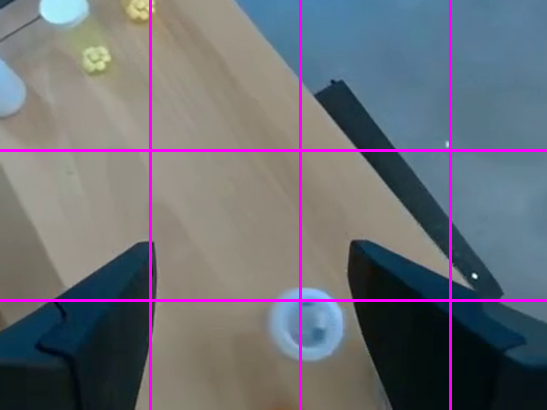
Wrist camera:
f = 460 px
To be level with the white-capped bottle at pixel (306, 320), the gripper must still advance 0.073 m.
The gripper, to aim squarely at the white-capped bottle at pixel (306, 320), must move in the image down.
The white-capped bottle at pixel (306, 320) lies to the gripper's right.
